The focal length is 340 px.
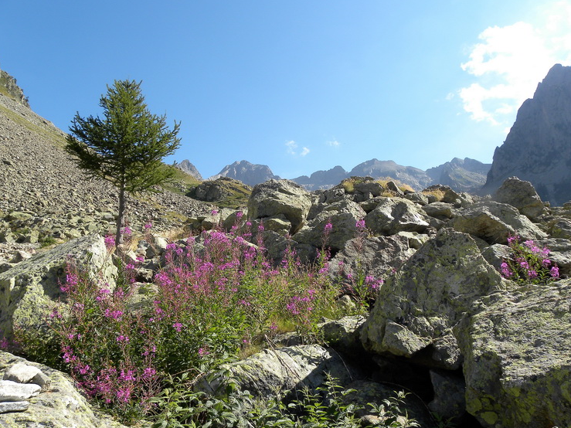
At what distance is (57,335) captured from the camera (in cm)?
486

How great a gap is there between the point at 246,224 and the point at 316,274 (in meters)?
5.38

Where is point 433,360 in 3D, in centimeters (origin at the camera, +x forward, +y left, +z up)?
(446, -198, -195)

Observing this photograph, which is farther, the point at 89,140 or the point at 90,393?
the point at 89,140

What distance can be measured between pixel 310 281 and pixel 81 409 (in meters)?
4.45

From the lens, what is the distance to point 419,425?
11.7 feet

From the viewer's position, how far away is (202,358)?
4251mm

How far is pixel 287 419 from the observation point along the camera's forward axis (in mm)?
3174

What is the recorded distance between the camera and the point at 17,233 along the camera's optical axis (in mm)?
22190

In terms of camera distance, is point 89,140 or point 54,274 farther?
point 89,140

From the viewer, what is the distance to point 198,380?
4070mm

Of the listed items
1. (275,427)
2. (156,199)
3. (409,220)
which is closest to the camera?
(275,427)

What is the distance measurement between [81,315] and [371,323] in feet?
13.5

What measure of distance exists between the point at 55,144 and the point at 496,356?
90288 millimetres

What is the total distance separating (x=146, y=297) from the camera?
6486 mm

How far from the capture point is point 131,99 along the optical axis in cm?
1879

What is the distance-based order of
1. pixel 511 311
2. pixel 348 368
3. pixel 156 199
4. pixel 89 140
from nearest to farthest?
pixel 511 311 < pixel 348 368 < pixel 89 140 < pixel 156 199

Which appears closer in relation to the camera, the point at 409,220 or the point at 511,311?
the point at 511,311

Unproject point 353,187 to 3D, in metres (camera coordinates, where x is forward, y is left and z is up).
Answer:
(19.13, -3.86, 1.50)

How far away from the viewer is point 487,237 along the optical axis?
29.2 feet

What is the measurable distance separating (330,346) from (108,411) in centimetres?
321

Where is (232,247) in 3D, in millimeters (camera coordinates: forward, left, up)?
(7783, 1206, -778)

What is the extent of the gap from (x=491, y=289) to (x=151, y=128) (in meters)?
18.1
